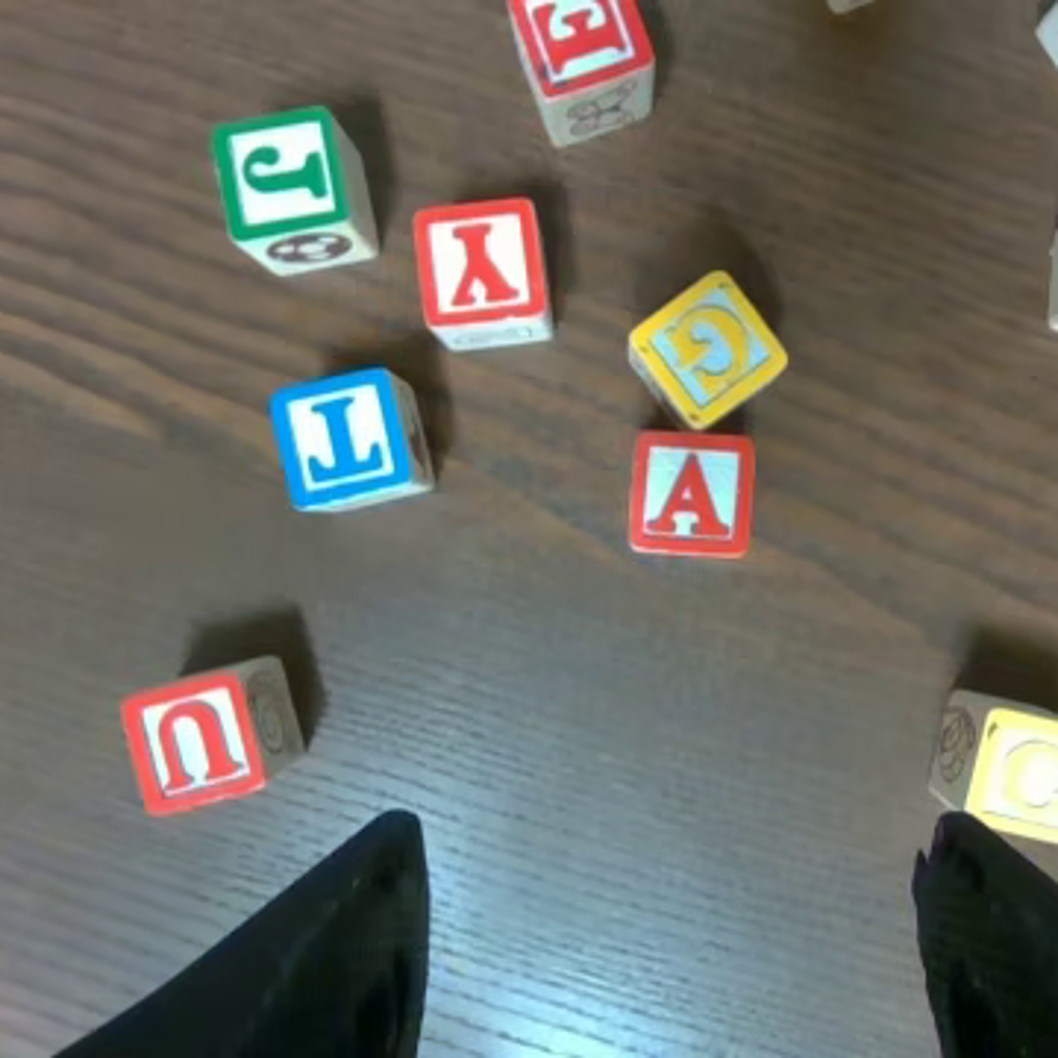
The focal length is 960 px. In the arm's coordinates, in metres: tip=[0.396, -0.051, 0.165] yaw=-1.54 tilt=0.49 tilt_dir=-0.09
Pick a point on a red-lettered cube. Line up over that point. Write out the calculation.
Red-lettered cube: at (480, 245)
Where the gripper would land: (621, 670)
Gap right in the image ≈ -0.037 m
Gap up in the image ≈ 0.108 m
Image right, in the arm's axes = (cos(yaw), sin(yaw)) = (cos(-1.54), sin(-1.54)) = (0.031, -1.000)
Image up, in the arm's axes = (-sin(yaw), cos(yaw)) = (1.000, 0.031)
Move = gap right · image right + gap up · image up = -0.037 · (0.031, -1.000) + 0.108 · (1.000, 0.031) = (0.107, 0.040) m
New position = tip + move = (0.396, -0.051) + (0.107, 0.040) = (0.503, -0.011) m
Distance to move = √(0.107² + 0.040²) = 0.114 m
Lined up before the move (within 0.02 m)? 0.114 ≥ 0.02, so no
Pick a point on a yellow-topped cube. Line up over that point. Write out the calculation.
Yellow-topped cube: at (703, 348)
Where the gripper would land: (621, 670)
Gap right in the image ≈ 0.019 m
Gap up in the image ≈ 0.083 m
Image right, in the arm's axes = (cos(yaw), sin(yaw)) = (cos(-1.54), sin(-1.54)) = (0.031, -1.000)
Image up, in the arm's axes = (-sin(yaw), cos(yaw)) = (1.000, 0.031)
Move = gap right · image right + gap up · image up = 0.019 · (0.031, -1.000) + 0.083 · (1.000, 0.031) = (0.084, -0.016) m
New position = tip + move = (0.396, -0.051) + (0.084, -0.016) = (0.480, -0.067) m
Distance to move = √(0.084² + (-0.016)²) = 0.086 m
Lined up before the move (within 0.02 m)? 0.086 ≥ 0.02, so no
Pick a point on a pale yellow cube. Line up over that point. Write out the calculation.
Pale yellow cube: at (1035, 753)
Where the gripper would land: (621, 670)
Gap right in the image ≈ 0.105 m
Gap up in the image ≈ -0.017 m
Image right, in the arm's axes = (cos(yaw), sin(yaw)) = (cos(-1.54), sin(-1.54)) = (0.031, -1.000)
Image up, in the arm's axes = (-sin(yaw), cos(yaw)) = (1.000, 0.031)
Move = gap right · image right + gap up · image up = 0.105 · (0.031, -1.000) + (-0.017) · (1.000, 0.031) = (-0.014, -0.106) m
New position = tip + move = (0.396, -0.051) + (-0.014, -0.106) = (0.382, -0.157) m
Distance to move = √((-0.014)² + (-0.106)²) = 0.107 m
Lined up before the move (within 0.02 m)? 0.107 ≥ 0.02, so no
